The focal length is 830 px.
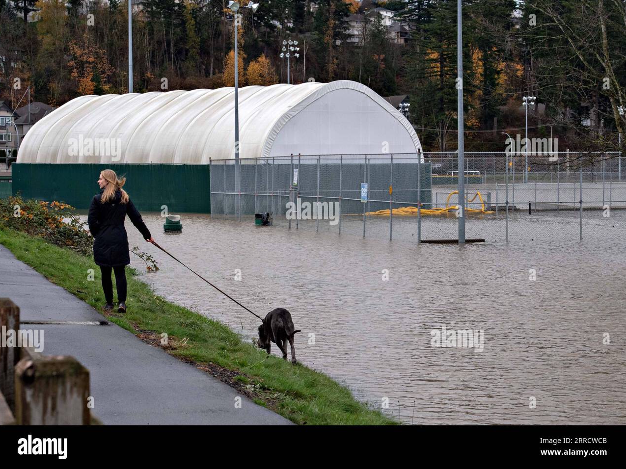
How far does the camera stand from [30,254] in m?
15.7

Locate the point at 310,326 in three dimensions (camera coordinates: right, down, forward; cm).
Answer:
(-3, 129, 1170)

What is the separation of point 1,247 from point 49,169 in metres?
28.3

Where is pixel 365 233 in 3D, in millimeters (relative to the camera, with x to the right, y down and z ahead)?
(1722, -24, 27595)

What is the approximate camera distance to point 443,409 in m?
7.54

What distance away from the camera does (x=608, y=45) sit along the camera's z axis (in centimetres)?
1696

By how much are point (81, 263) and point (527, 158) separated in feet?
79.5

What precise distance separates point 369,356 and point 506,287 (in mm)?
6620

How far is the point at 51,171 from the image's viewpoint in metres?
43.6

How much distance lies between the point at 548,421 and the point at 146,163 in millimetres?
37168

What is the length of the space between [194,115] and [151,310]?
33.5 metres

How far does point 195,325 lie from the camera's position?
10.6 m

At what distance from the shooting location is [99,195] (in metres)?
10.7

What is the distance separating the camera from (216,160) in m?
37.6

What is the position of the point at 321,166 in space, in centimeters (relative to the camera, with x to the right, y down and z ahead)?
(38, -294, 3600)

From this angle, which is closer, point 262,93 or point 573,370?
point 573,370

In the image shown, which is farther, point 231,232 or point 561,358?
point 231,232

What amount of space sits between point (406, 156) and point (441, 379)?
32853 millimetres

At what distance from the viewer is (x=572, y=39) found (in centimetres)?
1633

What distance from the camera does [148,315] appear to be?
36.3 ft
